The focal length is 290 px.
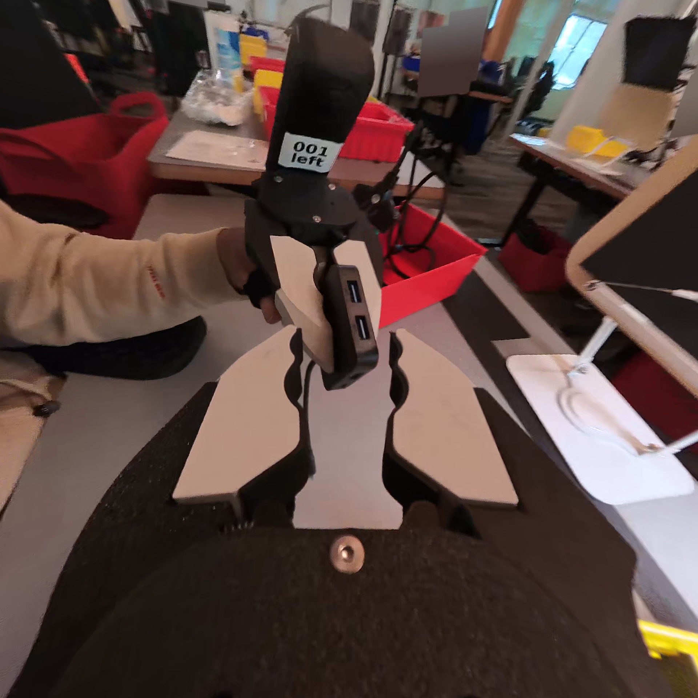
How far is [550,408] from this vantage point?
16.64 inches

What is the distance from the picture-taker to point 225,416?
80 millimetres

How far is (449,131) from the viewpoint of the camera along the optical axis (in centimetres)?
322.2

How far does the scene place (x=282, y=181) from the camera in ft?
0.673

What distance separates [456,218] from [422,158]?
1.486 m

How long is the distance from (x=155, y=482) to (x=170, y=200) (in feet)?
2.605

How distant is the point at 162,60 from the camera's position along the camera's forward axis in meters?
2.219

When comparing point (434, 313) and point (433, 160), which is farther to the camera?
point (433, 160)

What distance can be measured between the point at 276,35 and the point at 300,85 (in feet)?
17.292

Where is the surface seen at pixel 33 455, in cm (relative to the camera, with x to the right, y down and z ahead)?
(-31.1, 10.5, 28.8)

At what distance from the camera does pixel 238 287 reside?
11.05 inches

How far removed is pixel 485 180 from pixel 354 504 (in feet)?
14.523

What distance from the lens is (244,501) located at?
0.205 feet

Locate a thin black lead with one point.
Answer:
(307, 408)

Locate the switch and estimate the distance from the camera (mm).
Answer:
[349, 325], 146 mm

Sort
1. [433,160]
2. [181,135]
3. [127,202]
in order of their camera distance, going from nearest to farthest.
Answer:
[127,202], [181,135], [433,160]

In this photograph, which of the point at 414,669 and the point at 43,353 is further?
the point at 43,353

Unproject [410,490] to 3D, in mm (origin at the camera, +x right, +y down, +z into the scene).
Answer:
(15, 34, 71)

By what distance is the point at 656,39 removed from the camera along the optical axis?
1.231 meters
